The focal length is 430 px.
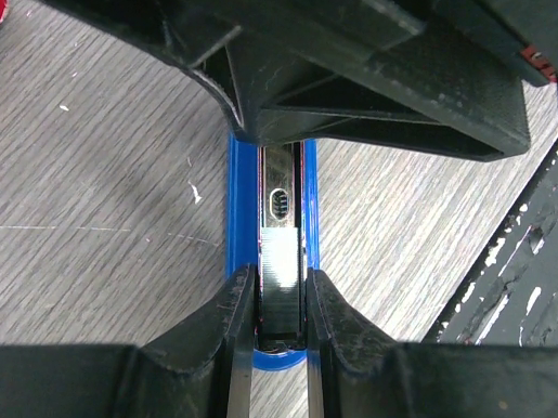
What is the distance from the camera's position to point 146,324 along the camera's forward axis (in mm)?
160

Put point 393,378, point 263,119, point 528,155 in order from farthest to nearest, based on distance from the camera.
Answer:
1. point 528,155
2. point 263,119
3. point 393,378

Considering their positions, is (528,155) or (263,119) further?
(528,155)

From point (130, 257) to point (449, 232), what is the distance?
13.6 centimetres

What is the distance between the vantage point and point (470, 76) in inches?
2.50

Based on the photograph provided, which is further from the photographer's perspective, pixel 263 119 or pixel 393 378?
pixel 263 119

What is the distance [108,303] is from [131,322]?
1.1cm

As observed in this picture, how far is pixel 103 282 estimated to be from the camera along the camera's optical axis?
15.8 cm

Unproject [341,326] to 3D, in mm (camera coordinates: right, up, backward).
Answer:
(14, -25, -90)

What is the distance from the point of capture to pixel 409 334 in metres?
0.18

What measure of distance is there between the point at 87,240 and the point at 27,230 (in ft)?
0.07

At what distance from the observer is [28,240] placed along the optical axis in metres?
0.15

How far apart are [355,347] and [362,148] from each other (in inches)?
4.70

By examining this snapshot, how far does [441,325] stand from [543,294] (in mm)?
56

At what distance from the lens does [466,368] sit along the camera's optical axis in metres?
0.03

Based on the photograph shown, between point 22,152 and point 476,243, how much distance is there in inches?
7.50

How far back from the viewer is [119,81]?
0.17 meters

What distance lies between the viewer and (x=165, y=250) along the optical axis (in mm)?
163

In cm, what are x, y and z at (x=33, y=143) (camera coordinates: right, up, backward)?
(-9.0, 2.4, -15.7)

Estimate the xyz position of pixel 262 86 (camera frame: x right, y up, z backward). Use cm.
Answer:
(-0.3, 2.5, -8.8)

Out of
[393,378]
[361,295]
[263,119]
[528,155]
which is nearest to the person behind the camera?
[393,378]

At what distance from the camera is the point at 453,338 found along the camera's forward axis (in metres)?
0.18

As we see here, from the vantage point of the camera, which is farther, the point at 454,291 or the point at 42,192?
the point at 454,291
